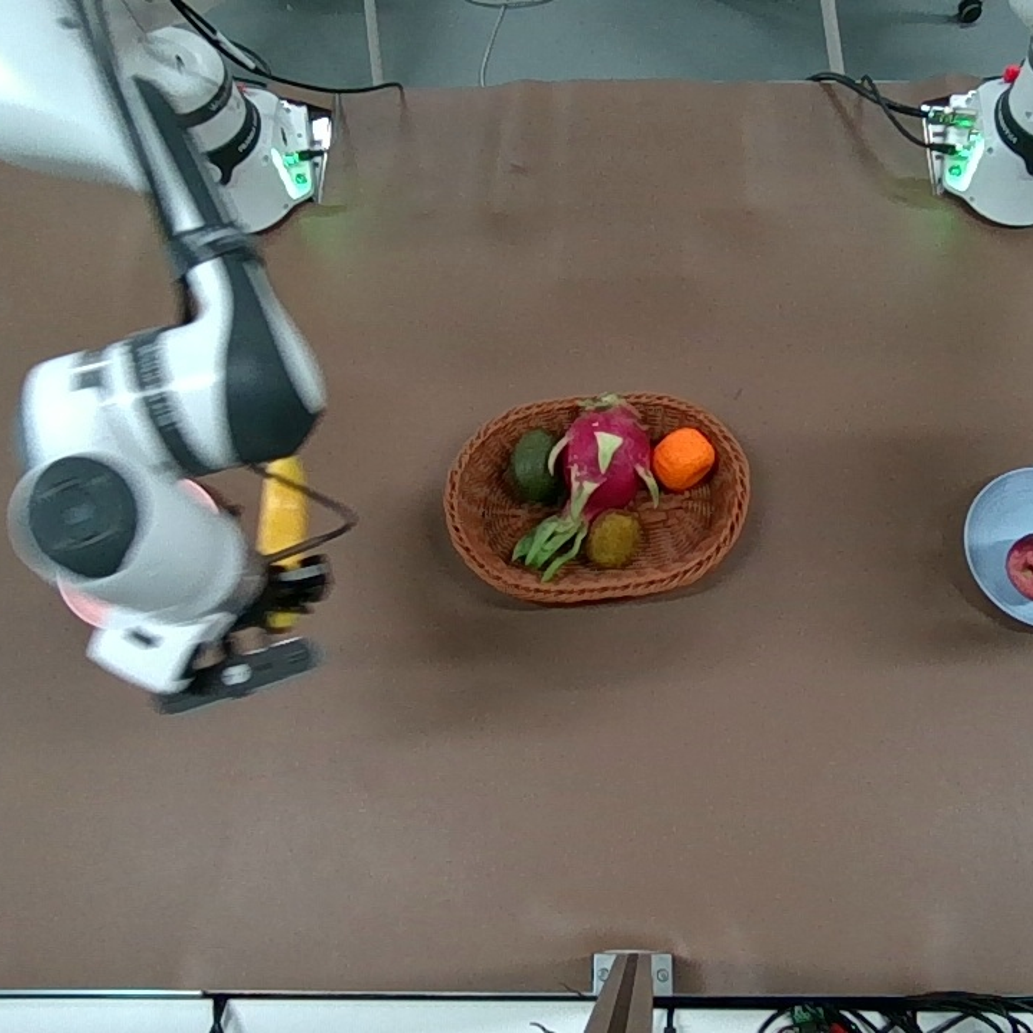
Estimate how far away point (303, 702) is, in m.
1.069
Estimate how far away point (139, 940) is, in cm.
98.3
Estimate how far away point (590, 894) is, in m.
0.991
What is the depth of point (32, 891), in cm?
100.0
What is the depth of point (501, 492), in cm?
114.0
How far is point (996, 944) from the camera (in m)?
0.968
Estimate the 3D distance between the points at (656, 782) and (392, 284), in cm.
72.8
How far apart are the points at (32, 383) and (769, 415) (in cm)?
81.7
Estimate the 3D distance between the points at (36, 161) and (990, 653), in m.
0.998
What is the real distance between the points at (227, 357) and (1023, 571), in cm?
85.1
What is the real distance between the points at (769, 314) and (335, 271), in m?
0.584
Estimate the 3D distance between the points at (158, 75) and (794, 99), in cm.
83.0
